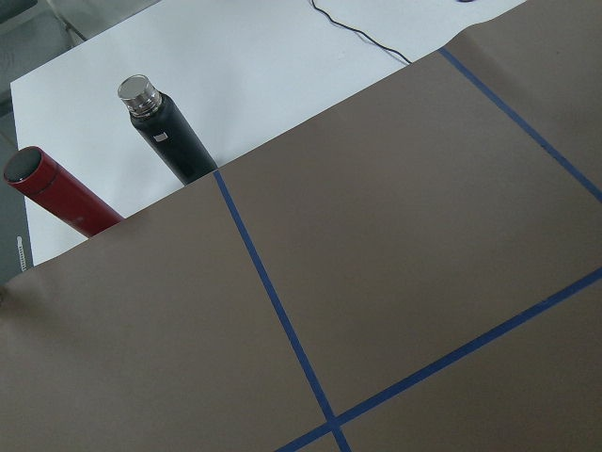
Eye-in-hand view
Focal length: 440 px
Depth comparison between the spot at pixel (132, 201) and the spot at pixel (562, 137): which is farther? Reply in plain English.
Of the spot at pixel (132, 201) and the spot at pixel (562, 137), the more distant from the viewpoint is the spot at pixel (132, 201).
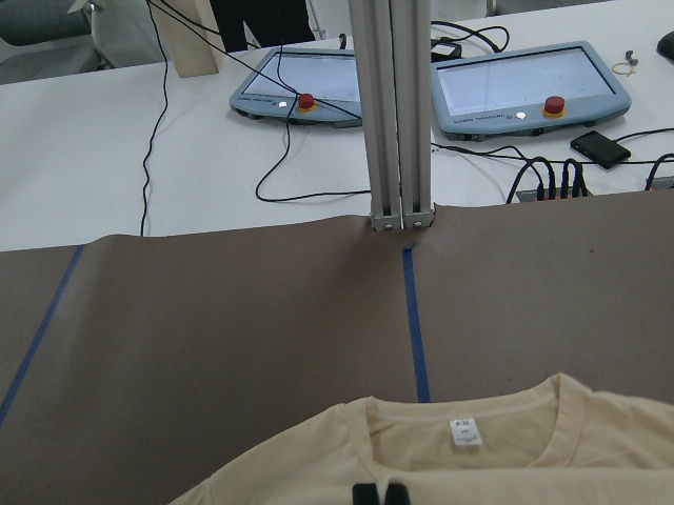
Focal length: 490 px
Depth comparison between the spot at pixel (427, 378) and the spot at pixel (189, 75): which is farther? Reply in plain English.
Of the spot at pixel (427, 378) and the spot at pixel (189, 75), the more distant from the viewpoint is the spot at pixel (189, 75).
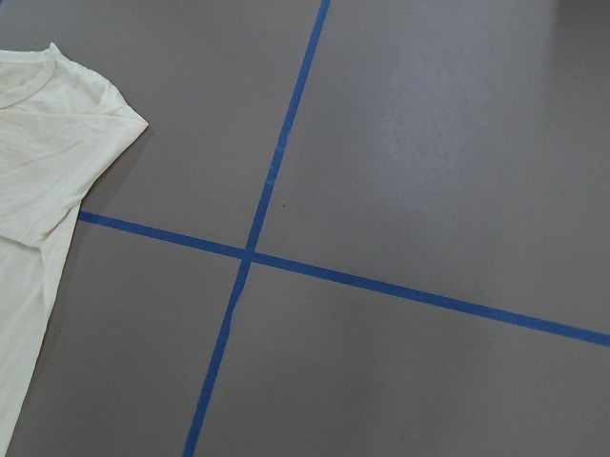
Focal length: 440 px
Depth comparison between the spot at pixel (275, 16) and the spot at pixel (219, 261): which is farther? Reply in plain English.
Of the spot at pixel (275, 16) and the spot at pixel (219, 261), the more distant from the viewpoint is the spot at pixel (275, 16).
